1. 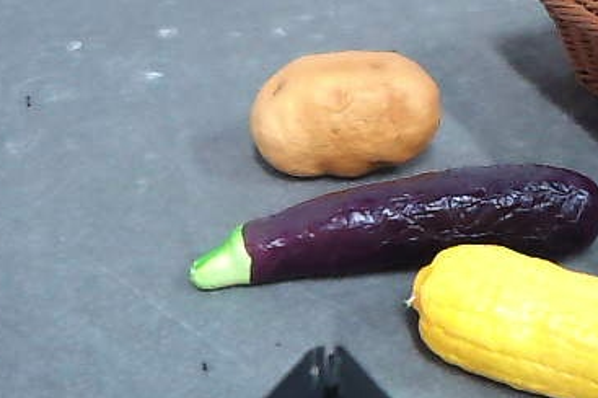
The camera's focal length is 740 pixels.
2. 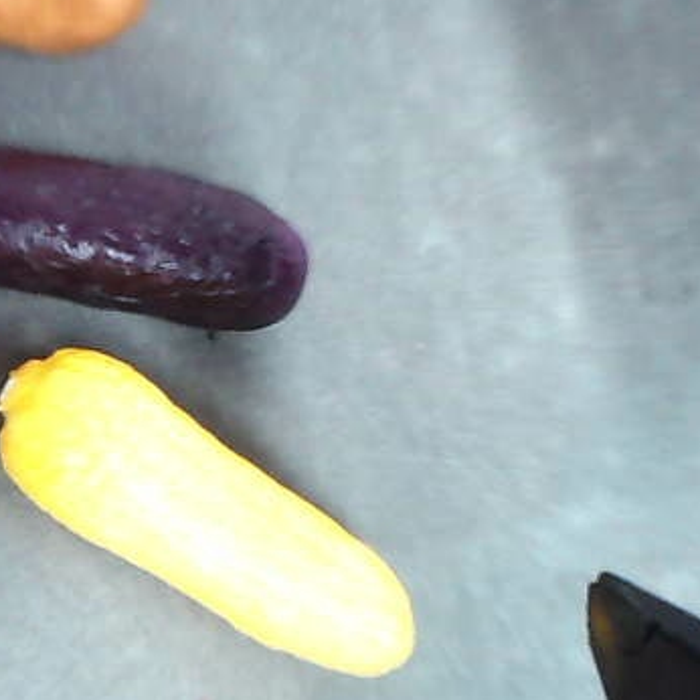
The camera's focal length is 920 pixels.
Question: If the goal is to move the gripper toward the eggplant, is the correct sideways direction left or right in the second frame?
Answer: Left.

